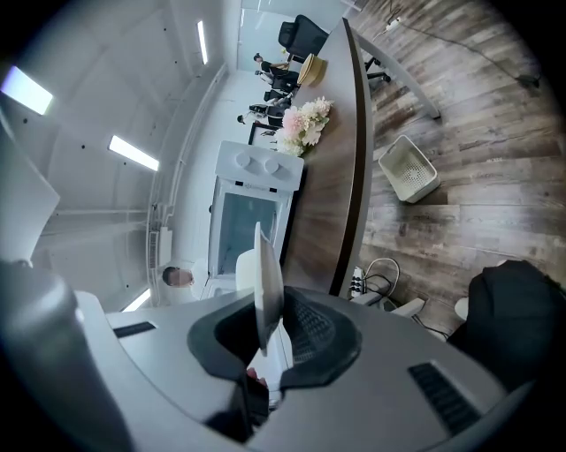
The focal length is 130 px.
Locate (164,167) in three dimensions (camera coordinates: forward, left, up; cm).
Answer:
(254.6, 295.1, 141.0)

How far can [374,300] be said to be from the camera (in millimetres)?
631

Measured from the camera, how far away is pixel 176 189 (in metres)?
2.807

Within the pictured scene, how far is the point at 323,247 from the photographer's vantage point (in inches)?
10.08

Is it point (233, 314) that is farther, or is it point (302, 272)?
point (302, 272)

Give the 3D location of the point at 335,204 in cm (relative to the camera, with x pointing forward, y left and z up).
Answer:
(23.7, -9.9, 3.6)

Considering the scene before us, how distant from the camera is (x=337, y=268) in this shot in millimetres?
211

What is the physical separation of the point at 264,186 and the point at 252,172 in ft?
0.203

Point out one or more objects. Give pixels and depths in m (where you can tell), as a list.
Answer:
- plate (268, 281): 0.090 m
- white basket (409, 168)
- microwave (252, 211)

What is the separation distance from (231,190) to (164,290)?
15.305 ft

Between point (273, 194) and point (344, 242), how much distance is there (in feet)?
0.873

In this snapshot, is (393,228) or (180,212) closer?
(393,228)

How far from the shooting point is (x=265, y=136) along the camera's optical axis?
49.6cm

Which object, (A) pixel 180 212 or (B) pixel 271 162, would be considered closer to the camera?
(B) pixel 271 162

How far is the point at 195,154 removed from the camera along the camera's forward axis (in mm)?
3038

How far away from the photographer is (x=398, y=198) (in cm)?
74.1

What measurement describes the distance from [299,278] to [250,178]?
29.9cm

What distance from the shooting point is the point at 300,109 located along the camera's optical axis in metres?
0.290
